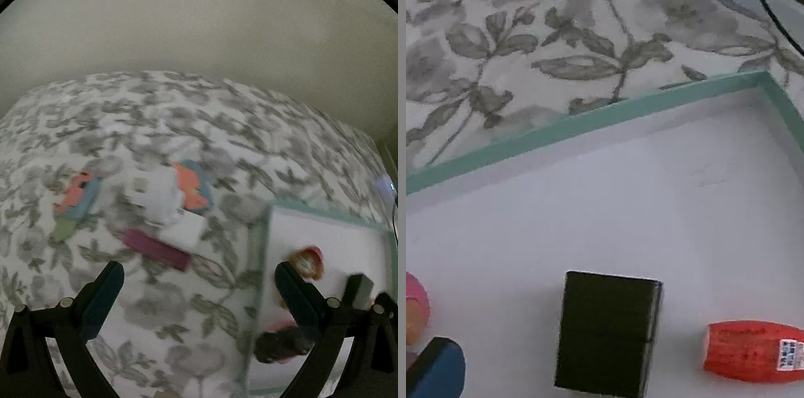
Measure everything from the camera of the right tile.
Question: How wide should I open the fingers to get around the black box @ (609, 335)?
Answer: 4.0 cm

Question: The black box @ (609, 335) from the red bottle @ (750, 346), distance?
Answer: 6.0 cm

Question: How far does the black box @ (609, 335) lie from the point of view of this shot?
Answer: 16.7 cm

